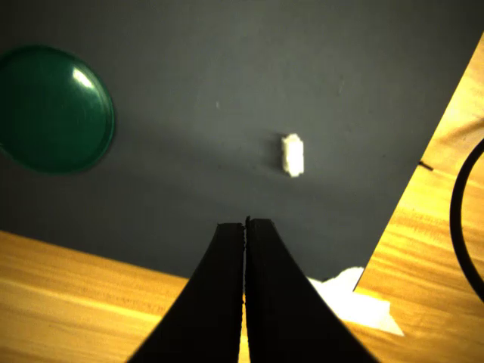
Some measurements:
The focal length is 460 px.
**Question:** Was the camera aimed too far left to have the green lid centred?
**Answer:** no

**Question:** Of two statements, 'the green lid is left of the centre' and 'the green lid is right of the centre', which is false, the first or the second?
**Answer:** the second

